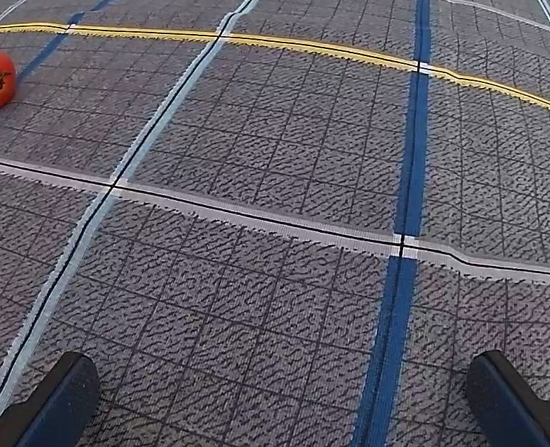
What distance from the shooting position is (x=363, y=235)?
0.137m

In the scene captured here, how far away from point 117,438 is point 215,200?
8.3cm

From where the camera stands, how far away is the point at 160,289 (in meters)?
0.128

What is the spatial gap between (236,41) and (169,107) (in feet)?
0.197

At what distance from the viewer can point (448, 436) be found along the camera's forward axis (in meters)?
0.098

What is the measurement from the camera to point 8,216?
14.6cm

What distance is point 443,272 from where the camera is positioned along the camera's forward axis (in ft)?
0.419

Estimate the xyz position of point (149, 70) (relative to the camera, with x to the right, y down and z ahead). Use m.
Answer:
(-0.062, -0.075, 0.198)

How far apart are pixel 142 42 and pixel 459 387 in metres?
0.220

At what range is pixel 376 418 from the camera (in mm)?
102

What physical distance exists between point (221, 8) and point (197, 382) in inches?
8.41

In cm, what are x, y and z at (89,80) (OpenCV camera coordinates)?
(-9.3, -7.2, 19.8)

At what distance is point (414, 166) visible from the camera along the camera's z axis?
155mm

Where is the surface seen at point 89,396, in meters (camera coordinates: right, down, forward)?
(-0.048, 0.045, 0.099)

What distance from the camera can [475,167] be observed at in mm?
156

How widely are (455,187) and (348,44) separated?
0.336 feet

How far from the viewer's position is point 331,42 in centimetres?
20.9

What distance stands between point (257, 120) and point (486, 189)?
93mm

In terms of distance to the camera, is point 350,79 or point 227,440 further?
point 350,79

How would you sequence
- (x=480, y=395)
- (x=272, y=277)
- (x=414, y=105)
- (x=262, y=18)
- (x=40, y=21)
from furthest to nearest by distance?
1. (x=40, y=21)
2. (x=262, y=18)
3. (x=414, y=105)
4. (x=272, y=277)
5. (x=480, y=395)

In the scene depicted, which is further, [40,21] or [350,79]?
[40,21]

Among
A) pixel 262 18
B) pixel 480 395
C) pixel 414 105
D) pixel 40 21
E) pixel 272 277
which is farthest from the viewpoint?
pixel 40 21

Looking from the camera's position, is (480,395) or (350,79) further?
(350,79)
